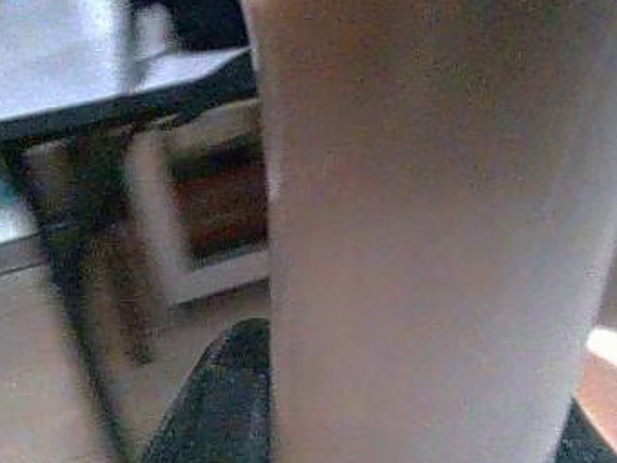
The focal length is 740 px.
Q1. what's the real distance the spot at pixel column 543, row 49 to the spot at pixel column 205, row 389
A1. Looks like 43 millimeters.

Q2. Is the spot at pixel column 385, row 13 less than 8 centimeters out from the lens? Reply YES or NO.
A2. YES

